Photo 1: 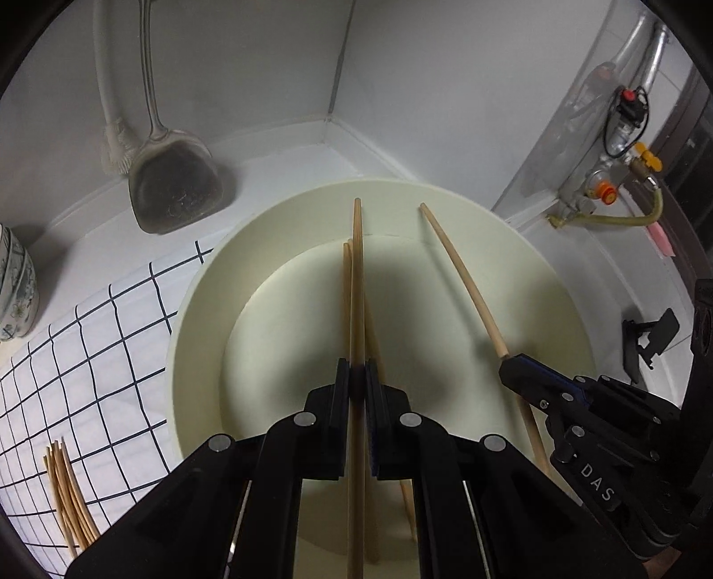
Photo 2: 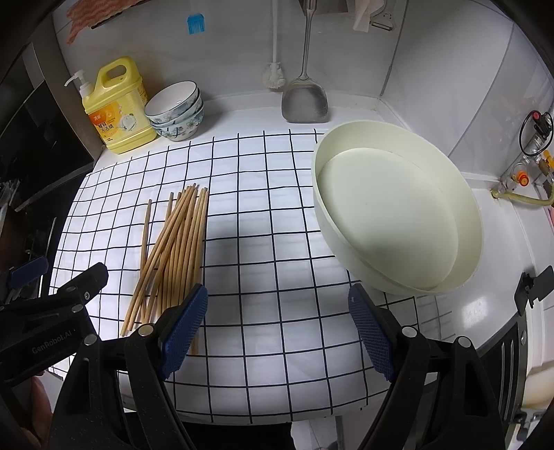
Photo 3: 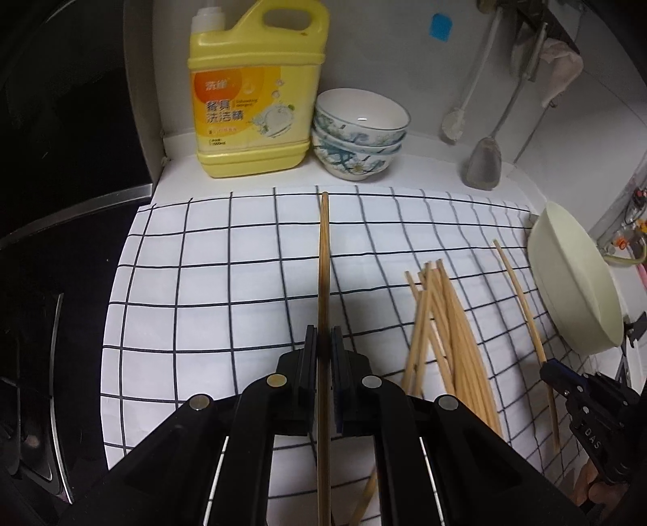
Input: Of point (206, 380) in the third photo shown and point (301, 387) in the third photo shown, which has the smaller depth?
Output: point (301, 387) in the third photo shown
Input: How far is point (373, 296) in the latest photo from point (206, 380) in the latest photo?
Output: about 15.9 centimetres
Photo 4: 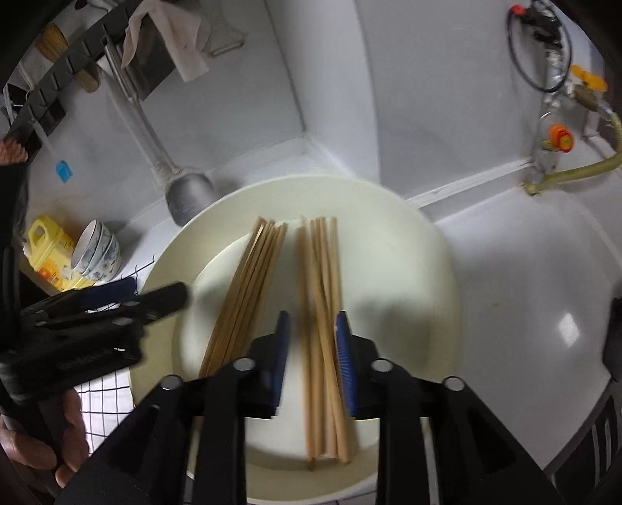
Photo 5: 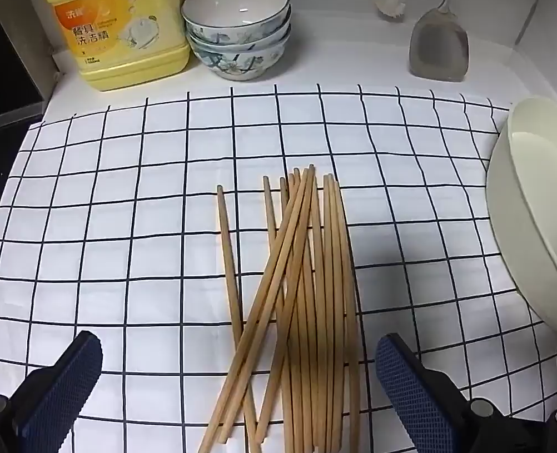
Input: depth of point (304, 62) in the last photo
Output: about 40.8 centimetres
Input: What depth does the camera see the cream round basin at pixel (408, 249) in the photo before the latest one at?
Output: about 20.7 centimetres
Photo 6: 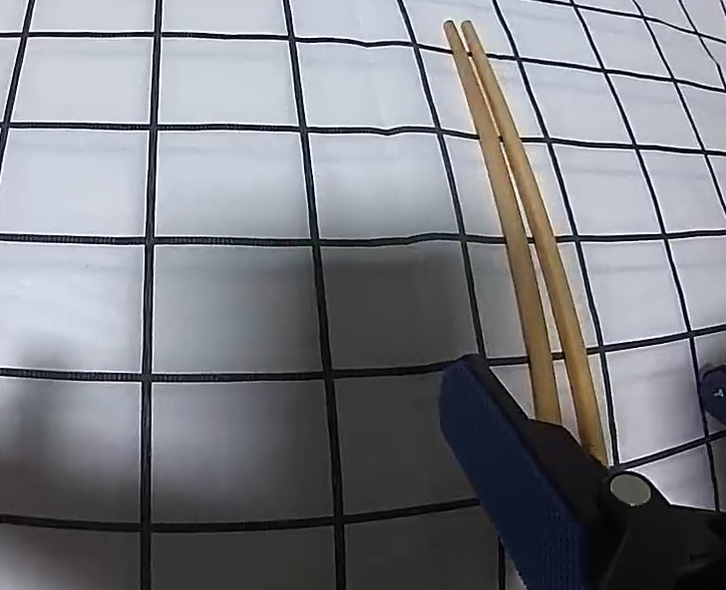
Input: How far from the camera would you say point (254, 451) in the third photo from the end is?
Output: about 14.9 centimetres
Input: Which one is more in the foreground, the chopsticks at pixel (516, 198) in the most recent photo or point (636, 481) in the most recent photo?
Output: point (636, 481) in the most recent photo
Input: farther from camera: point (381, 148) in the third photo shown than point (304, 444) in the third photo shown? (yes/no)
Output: yes
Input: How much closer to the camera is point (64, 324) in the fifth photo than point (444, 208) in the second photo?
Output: 5.2 centimetres
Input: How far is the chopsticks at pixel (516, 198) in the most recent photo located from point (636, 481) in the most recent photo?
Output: about 13.5 centimetres
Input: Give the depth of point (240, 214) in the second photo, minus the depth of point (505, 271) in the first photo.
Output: 7.7 centimetres
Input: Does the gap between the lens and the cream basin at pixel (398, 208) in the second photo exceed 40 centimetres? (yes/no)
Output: no
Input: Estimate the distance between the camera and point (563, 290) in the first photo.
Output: about 18.8 centimetres
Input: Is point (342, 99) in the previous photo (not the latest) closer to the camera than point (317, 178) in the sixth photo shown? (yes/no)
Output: no
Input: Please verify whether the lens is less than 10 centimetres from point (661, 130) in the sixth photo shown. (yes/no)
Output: no
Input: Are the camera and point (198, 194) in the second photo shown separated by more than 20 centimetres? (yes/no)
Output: yes
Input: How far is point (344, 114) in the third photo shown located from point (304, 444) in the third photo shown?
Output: about 34.3 centimetres
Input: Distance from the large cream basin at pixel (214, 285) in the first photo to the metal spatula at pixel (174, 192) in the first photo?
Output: about 13.7 centimetres
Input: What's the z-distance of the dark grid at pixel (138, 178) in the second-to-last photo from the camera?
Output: about 31.1 centimetres
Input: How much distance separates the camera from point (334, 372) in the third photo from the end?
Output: about 17.5 centimetres
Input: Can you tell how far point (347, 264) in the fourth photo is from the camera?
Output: about 23.4 centimetres
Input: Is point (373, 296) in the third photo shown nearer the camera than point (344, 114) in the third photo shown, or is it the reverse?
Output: point (373, 296) in the third photo shown
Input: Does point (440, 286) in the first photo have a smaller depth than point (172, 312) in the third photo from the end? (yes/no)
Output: no
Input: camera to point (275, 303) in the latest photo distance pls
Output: about 16.8 centimetres
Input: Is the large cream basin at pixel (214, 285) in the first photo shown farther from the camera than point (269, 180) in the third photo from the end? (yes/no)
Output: no
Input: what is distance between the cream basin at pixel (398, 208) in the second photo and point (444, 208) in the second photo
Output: about 11.1 centimetres
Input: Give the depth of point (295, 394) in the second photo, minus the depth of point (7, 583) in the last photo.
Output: 7.7 centimetres
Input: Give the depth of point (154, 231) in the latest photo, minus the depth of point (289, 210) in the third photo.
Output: -8.7 centimetres
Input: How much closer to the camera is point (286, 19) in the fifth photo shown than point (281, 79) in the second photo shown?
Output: 5.3 centimetres
